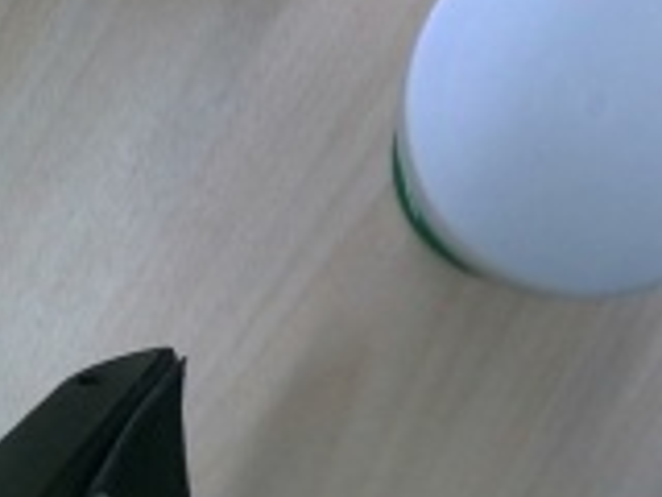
Prompt: Guess how far the cap at (x=593, y=97) is from the lens. A rough figure will do. Tell me briefly.
Response: The estimated depth of the cap at (x=593, y=97) from the camera is 0.09 metres.

Prompt: is the point at (x=237, y=271) closer than 0.4 metres to the camera
Return a boolean.
Response: true

Prompt: What's the depth of the point at (x=287, y=10) in this frame? A rough figure will do. Tell me briefly.
Response: The distance from the camera to the point at (x=287, y=10) is 0.15 metres.

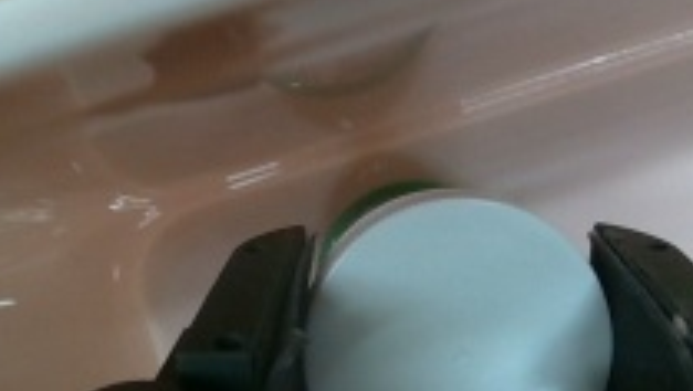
Prompt: Guess how far the round white cap at (x=459, y=352) is from the lens. A rough figure will do. Tell me briefly.
Response: The estimated depth of the round white cap at (x=459, y=352) from the camera is 0.09 metres.

Prompt: is the point at (x=568, y=97) closer than 0.2 metres to the camera
Return a boolean.
Response: true

Prompt: What's the depth of the point at (x=452, y=11) in this frame? A rough figure will do. Tell me briefly.
Response: The distance from the camera to the point at (x=452, y=11) is 0.15 metres.

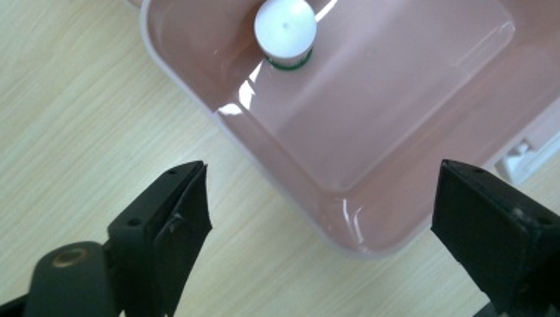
Prompt: Guess how far the bottle at (x=285, y=30) is from the lens. A rough figure will do. Tell me briefly.
Response: The estimated depth of the bottle at (x=285, y=30) from the camera is 0.20 metres.

Prompt: is the point at (x=395, y=140) closer than 0.2 metres to the camera
Return a boolean.
Response: false

Prompt: What's the depth of the pink box at (x=389, y=121) in this frame? A rough figure will do. Tell me briefly.
Response: The distance from the camera to the pink box at (x=389, y=121) is 0.26 metres.

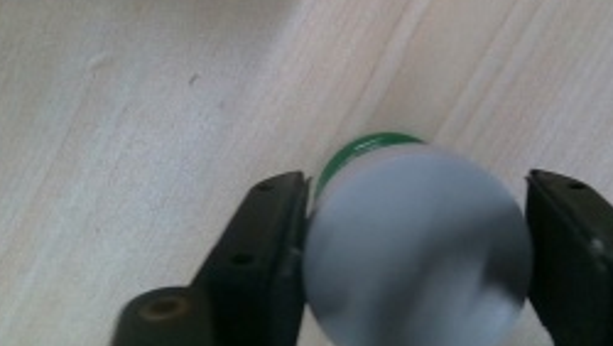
Prompt: Guess how far the point at (x=440, y=344) is from the lens. A rough figure will do. Tell me briefly.
Response: The estimated depth of the point at (x=440, y=344) from the camera is 0.09 metres.

Prompt: is the small round bottle at (x=415, y=266) closer than 0.19 metres to the camera
Return a boolean.
Response: true

Prompt: What's the depth of the point at (x=459, y=295) in this frame? A rough figure will do. Tell me briefly.
Response: The distance from the camera to the point at (x=459, y=295) is 0.09 metres.

